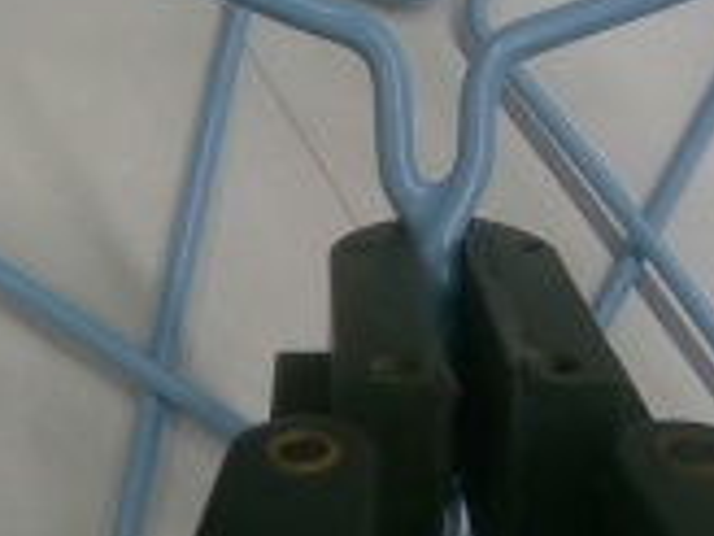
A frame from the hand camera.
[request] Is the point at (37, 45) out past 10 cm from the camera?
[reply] Yes
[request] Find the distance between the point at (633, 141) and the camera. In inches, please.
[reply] 8.1 in
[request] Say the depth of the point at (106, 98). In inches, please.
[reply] 7.1 in
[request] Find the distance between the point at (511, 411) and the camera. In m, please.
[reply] 0.074 m
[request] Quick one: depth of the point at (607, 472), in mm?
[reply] 72 mm
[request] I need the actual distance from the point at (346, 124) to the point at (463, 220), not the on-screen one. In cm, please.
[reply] 9.3 cm
